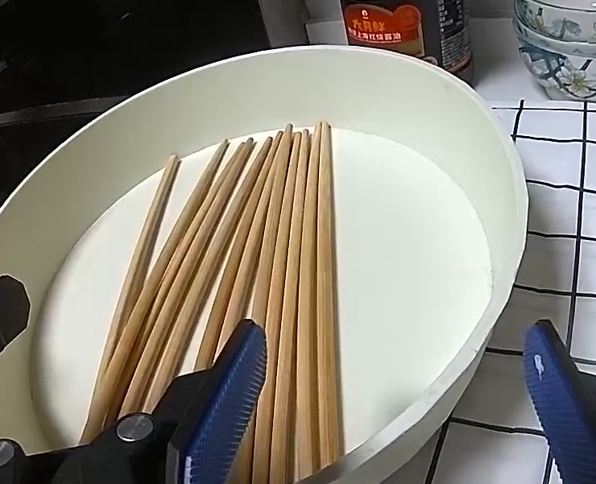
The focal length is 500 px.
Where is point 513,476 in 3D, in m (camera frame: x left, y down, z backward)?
(-0.081, 0.095, -0.167)

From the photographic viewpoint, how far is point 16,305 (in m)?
0.141

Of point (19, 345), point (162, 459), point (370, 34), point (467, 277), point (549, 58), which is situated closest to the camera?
point (162, 459)

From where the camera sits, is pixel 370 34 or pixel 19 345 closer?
pixel 19 345

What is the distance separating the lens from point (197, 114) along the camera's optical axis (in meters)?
0.335

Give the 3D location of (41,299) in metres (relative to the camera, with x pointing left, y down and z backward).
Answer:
(0.165, 0.038, -0.284)

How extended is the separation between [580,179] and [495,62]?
0.173 metres

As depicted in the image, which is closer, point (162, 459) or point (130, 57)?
point (162, 459)

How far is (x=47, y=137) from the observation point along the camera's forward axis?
0.547m

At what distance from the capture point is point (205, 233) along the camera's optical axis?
0.915 ft

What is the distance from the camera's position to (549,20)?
265mm

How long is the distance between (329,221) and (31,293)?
191 millimetres

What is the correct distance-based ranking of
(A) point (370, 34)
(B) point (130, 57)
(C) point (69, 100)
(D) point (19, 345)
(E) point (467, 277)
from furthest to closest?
(C) point (69, 100)
(B) point (130, 57)
(A) point (370, 34)
(D) point (19, 345)
(E) point (467, 277)

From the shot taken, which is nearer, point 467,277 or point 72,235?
point 467,277

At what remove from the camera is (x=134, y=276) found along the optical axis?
270 mm

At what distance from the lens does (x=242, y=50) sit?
42.2 centimetres

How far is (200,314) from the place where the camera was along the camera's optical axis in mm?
244

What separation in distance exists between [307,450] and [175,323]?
0.324ft

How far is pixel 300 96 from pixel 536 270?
186 mm

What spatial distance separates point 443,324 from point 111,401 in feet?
0.508

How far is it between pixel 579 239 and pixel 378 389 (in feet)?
0.462

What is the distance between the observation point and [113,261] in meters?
0.294

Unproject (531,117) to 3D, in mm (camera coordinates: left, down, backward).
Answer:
(-156, -85, -301)
